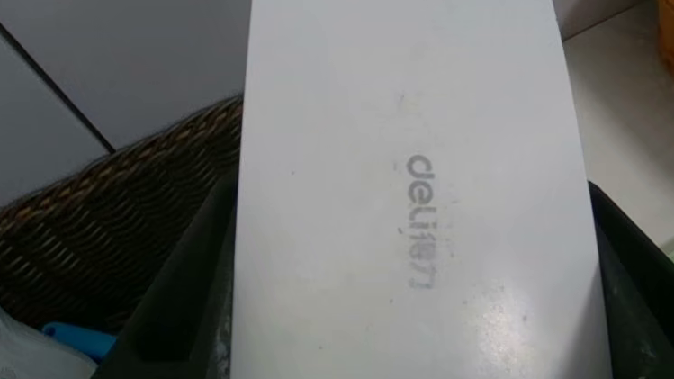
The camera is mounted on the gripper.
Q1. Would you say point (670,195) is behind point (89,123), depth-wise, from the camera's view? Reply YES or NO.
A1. YES

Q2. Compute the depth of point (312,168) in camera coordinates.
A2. about 0.105 m

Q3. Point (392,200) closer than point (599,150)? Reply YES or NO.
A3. YES

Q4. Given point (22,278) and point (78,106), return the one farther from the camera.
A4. point (22,278)

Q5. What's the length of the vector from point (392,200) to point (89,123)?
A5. about 0.218 m

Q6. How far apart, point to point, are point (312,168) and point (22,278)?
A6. about 0.264 m

